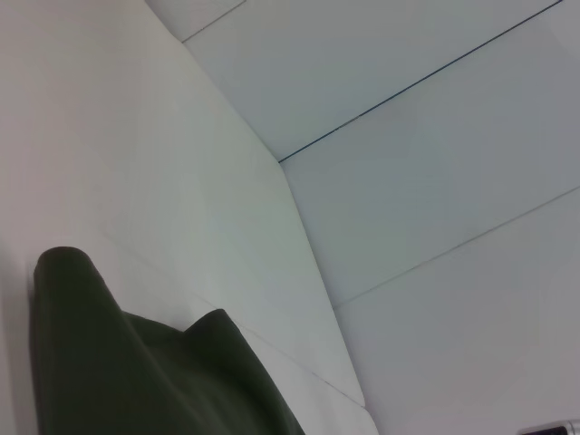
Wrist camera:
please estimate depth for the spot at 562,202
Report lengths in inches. I'd say 35.1 inches.
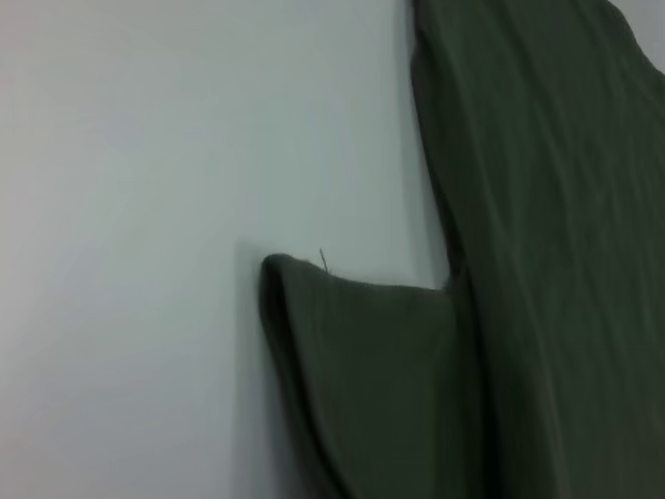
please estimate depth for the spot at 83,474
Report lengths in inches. I'd say 6.6 inches.
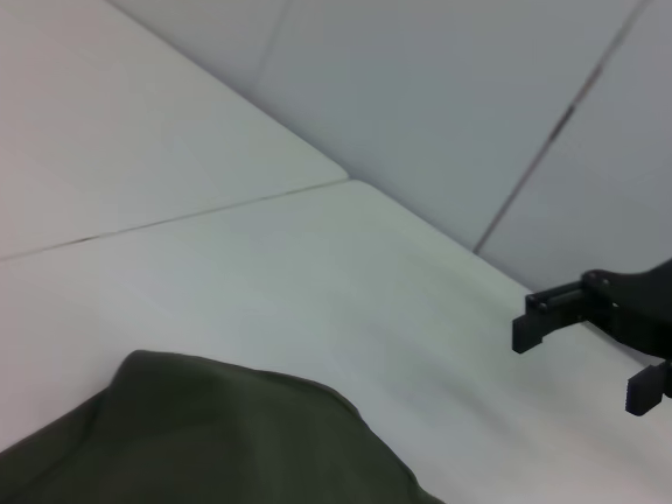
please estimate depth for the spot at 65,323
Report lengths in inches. I'd say 16.7 inches.
